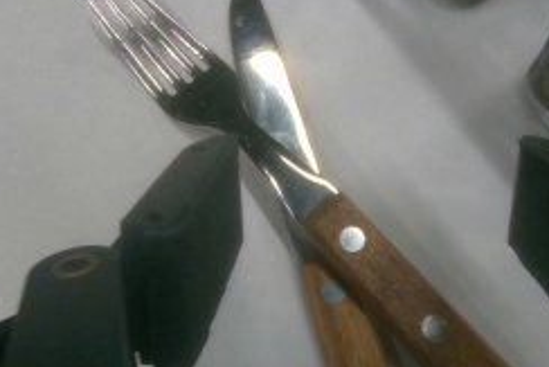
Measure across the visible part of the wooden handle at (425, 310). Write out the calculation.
Real size ≈ 1.3 cm
Edges: (398, 337), (440, 296)
Apparent size = √((440 - 398)² + (337 - 296)²) = 59 px
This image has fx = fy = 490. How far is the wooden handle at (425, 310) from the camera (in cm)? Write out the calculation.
Distance = focal length · real size / apparent size = 490 · 1.3 / 59 = 10.8 cm
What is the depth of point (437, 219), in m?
0.14
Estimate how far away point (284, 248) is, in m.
0.14
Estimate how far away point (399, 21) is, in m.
0.17
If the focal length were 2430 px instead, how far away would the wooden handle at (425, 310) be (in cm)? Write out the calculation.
Distance = focal length · real size / apparent size = 2430 · 1.3 / 59 = 53.5 cm
